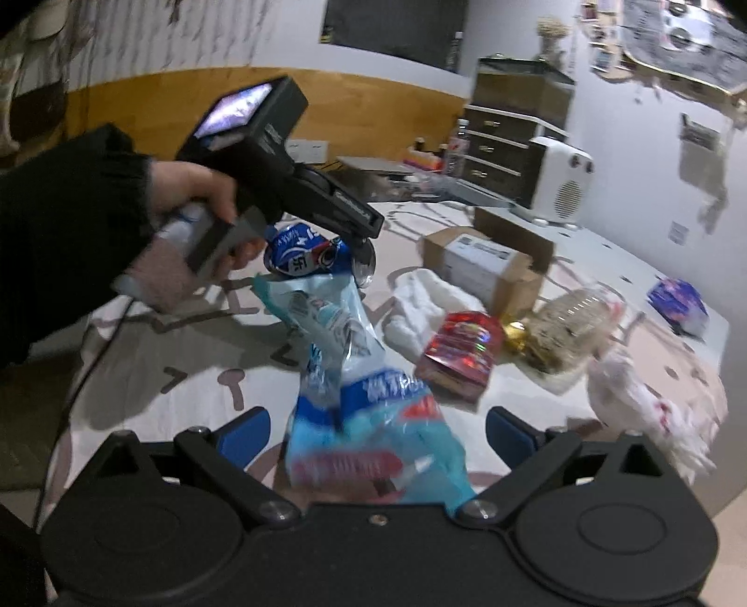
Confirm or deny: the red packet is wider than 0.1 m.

Nope

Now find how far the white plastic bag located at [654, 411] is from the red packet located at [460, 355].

About 0.170 m

